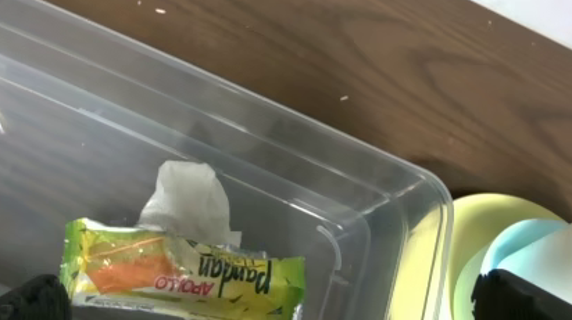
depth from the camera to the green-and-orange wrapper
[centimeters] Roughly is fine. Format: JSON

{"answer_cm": 24}

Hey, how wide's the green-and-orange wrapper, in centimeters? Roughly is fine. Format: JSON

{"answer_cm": 4}

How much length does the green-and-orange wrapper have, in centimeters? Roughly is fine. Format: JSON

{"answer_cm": 13}

